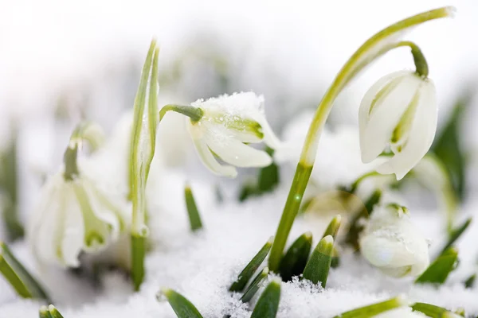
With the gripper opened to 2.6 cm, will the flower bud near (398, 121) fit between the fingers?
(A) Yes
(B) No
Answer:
A
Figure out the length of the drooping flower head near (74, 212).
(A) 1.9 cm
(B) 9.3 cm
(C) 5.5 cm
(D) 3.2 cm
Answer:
D
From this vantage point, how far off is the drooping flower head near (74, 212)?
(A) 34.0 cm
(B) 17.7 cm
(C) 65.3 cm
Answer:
B
